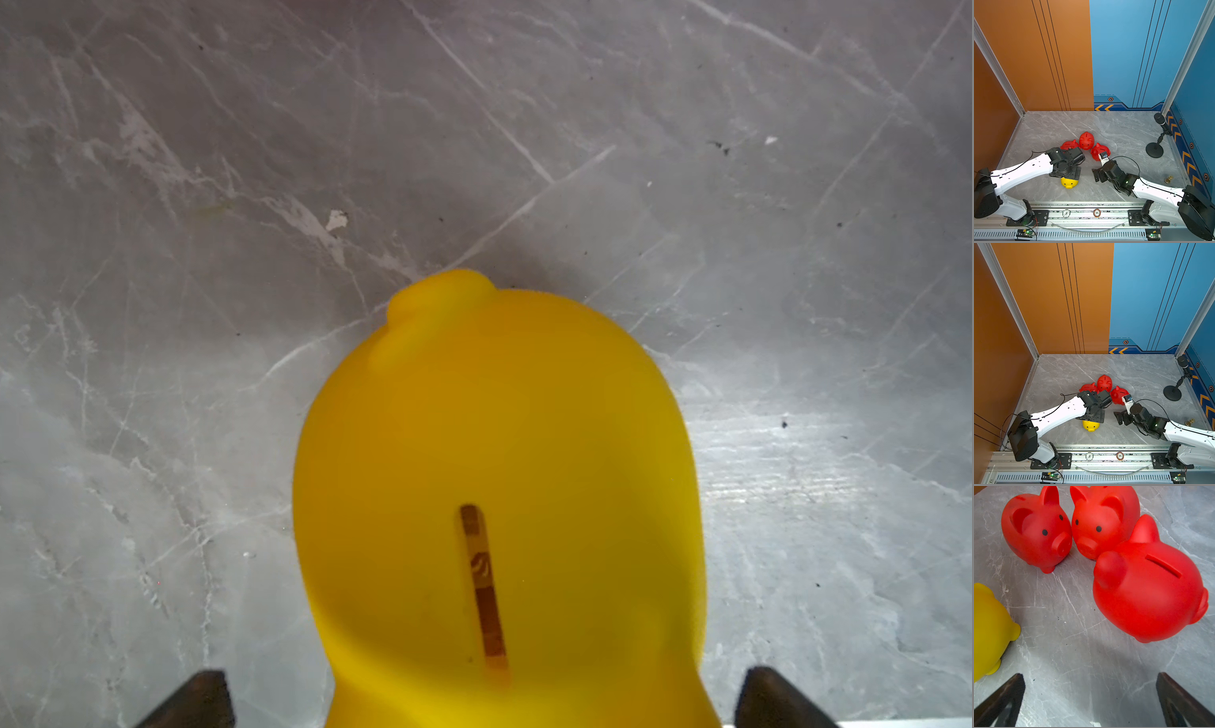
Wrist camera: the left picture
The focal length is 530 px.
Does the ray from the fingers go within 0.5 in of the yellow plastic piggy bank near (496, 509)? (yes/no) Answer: No
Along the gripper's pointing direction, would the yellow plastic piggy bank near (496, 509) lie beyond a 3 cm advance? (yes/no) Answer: No
